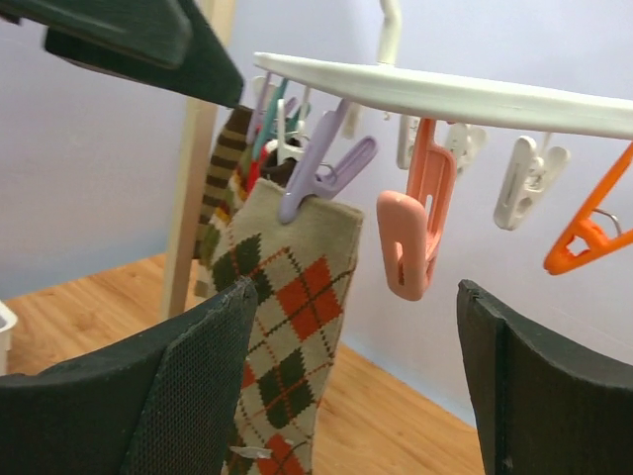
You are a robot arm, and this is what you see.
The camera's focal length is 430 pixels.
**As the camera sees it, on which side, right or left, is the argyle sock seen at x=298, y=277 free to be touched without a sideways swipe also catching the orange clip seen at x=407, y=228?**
left

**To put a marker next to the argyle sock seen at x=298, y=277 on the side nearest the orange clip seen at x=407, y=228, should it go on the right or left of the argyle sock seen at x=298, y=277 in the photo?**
right

